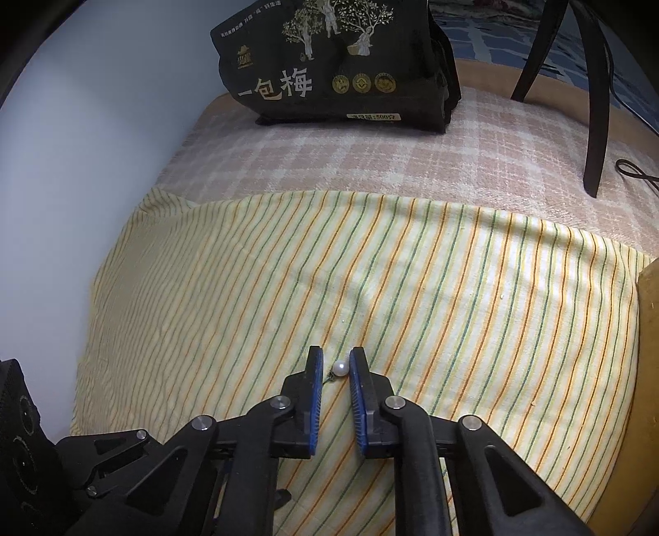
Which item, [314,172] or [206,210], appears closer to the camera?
[314,172]

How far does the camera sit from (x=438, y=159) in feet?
0.481

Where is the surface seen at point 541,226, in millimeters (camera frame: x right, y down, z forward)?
(114, -33, 100)

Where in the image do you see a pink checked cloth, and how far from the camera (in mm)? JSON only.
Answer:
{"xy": [371, 157], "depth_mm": 166}

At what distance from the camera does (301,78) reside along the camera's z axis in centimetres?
16.4

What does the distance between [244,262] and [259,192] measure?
6.6cm

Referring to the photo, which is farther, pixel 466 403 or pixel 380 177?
pixel 380 177

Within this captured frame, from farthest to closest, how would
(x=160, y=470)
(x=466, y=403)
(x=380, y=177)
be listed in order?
(x=380, y=177)
(x=466, y=403)
(x=160, y=470)

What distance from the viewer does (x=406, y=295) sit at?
0.120 m

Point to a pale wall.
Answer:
(82,165)

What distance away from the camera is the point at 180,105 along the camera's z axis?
307 mm

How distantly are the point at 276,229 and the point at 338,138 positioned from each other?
3.84 inches

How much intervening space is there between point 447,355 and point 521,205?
9.9 centimetres

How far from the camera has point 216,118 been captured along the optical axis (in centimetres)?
33.0

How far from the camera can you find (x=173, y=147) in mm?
335

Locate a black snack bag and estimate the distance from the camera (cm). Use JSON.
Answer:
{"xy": [338, 70], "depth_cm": 14.4}

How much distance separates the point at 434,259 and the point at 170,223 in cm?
25.8

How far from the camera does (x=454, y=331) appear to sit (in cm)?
10.6

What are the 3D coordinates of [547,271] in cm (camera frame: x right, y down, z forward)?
(11.0, -0.8, 9.4)

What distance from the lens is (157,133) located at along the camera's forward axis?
296mm
